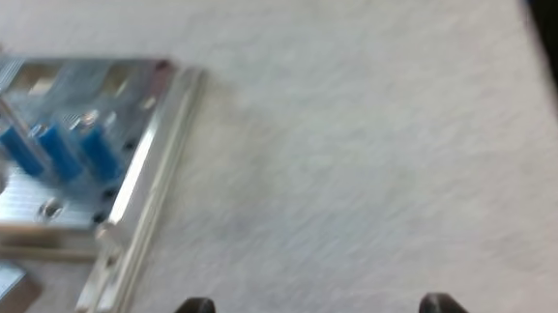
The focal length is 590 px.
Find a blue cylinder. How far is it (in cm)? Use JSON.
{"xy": [65, 162], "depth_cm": 42.2}
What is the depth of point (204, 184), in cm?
48.7
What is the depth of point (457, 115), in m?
0.504
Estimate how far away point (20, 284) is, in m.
0.415
